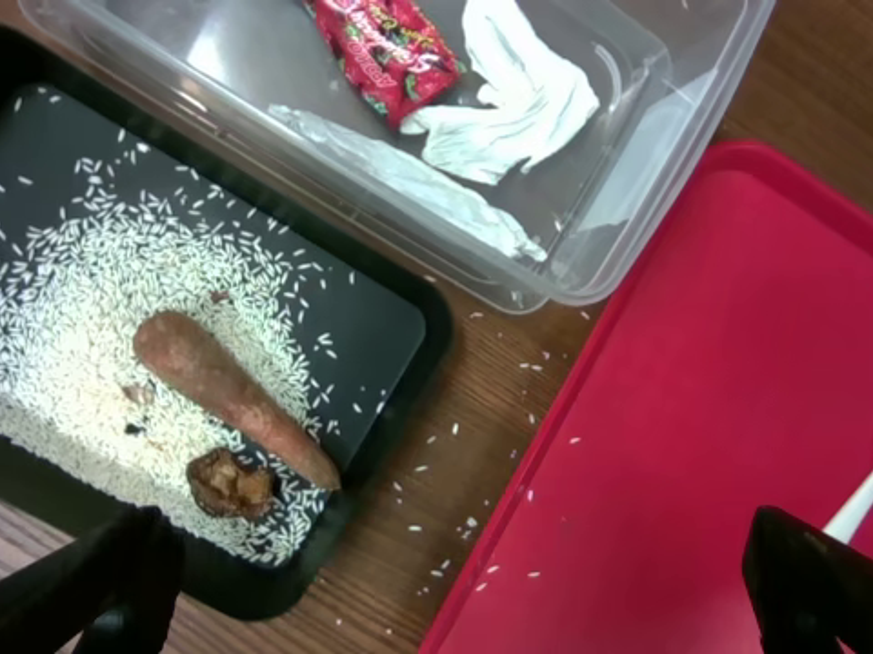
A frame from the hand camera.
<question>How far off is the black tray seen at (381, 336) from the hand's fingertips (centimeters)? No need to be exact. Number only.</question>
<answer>24</answer>
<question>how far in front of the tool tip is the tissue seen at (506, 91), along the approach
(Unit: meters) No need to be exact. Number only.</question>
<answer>0.28</answer>
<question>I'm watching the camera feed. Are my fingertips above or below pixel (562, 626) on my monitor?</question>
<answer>Above</answer>
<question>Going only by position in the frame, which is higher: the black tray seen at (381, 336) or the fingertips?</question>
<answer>The black tray seen at (381, 336)</answer>
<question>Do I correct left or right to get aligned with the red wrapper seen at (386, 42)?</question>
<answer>left</answer>
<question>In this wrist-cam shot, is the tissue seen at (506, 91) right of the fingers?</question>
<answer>Yes</answer>
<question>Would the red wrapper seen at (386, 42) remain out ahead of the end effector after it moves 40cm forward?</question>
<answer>No</answer>
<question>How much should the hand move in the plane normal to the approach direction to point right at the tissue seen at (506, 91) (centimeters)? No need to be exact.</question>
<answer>right: 2 / up: 5</answer>
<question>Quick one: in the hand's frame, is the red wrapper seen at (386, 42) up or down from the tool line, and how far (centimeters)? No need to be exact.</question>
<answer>up: 7</answer>
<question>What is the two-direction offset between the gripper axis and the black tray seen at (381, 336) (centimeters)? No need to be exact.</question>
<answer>left: 5 / down: 7</answer>
